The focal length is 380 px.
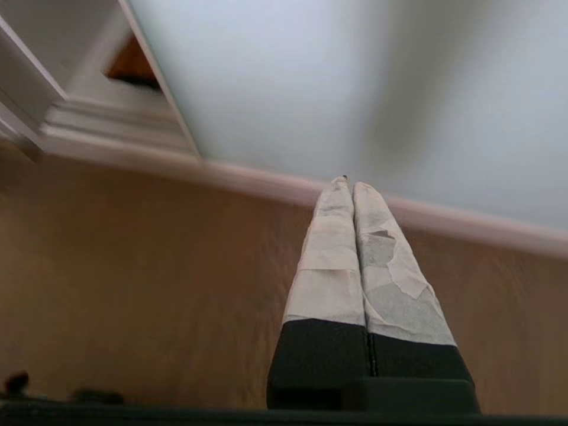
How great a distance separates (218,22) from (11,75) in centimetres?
53.4

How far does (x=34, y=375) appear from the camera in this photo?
740mm

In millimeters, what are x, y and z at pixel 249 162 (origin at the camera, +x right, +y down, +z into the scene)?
(-70, -104, 794)

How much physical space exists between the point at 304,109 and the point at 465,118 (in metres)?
0.24

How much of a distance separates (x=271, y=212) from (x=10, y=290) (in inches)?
21.70

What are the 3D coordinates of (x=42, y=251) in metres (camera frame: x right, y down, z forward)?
(-0.507, 0.082, 0.837)

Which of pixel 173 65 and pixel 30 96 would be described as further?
pixel 30 96

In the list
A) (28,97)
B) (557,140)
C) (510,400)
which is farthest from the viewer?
(28,97)

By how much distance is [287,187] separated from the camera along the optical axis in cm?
82.9

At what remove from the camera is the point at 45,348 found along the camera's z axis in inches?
29.88

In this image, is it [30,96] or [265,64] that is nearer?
[265,64]

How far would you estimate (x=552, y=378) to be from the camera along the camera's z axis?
28.05 inches

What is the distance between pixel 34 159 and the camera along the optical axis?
0.92 metres

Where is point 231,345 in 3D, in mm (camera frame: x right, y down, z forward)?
(-101, 260, 752)

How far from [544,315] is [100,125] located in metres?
1.05

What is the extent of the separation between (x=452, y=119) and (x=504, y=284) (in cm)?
44.8

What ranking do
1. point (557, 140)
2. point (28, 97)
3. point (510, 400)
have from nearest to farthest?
point (557, 140) → point (510, 400) → point (28, 97)

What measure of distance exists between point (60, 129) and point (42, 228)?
0.22 m

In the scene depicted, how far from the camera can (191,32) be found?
1.696ft

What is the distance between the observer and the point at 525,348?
0.73 metres

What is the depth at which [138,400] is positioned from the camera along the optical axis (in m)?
0.71

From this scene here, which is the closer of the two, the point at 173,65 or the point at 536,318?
the point at 173,65

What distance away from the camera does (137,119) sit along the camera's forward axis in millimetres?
878
